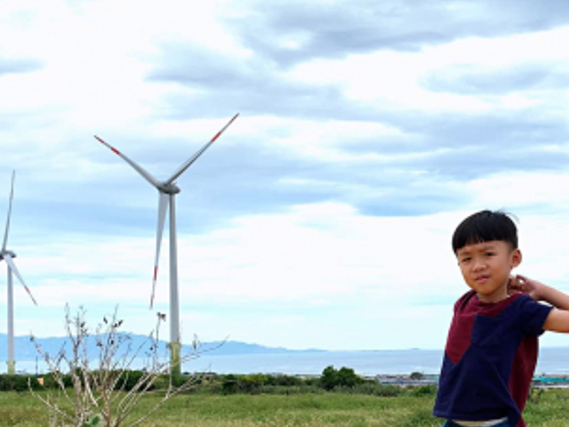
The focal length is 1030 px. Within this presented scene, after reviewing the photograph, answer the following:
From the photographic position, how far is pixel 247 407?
21.5 m

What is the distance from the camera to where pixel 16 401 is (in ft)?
83.0

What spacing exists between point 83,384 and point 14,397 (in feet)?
64.7

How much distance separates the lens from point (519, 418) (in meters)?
3.54

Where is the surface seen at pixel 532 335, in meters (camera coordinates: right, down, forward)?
(0.88, 0.44, 3.58)

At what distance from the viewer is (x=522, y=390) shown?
3.64 meters

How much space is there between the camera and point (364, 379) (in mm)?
36830

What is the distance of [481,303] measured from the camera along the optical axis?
3689 millimetres

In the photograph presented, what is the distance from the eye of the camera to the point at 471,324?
11.9 ft

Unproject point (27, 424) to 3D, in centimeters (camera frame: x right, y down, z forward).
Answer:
(-364, 305, 1514)

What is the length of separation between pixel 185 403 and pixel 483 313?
67.2 ft

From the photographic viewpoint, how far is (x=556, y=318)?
3454 millimetres

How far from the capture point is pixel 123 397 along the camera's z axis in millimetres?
8241

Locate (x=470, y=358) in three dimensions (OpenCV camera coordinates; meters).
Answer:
(0.66, 0.52, 3.58)
